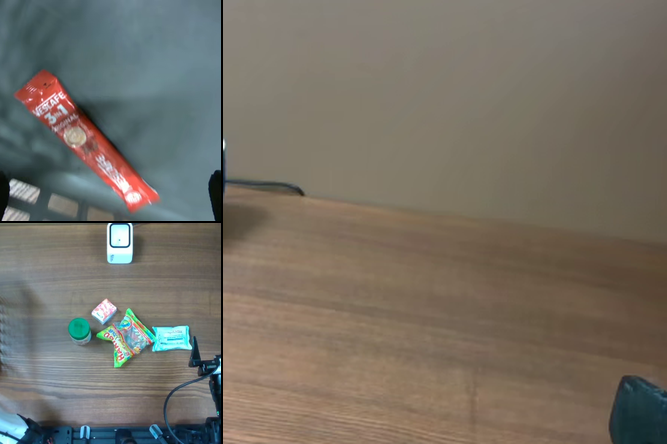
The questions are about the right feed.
Query: Say the depth of point (313,264). Report lengths in centimeters. Return JSON.
Result: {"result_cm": 47.6}
Query: the depth at point (283,2)? Report lengths in centimeters. Return JSON.
Result: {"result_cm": 52.0}
Query: How far back from the lens is the dark lead at (265,183)? Report lengths in centimeters. Return JSON.
Result: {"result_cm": 61.3}
